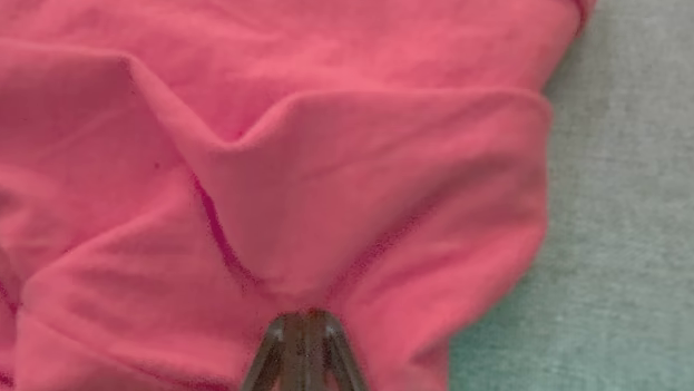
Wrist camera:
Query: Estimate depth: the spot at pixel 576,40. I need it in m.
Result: 0.159 meters
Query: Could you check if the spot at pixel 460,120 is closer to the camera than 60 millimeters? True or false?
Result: false
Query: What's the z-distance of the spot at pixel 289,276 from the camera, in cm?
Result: 9.7 centimeters
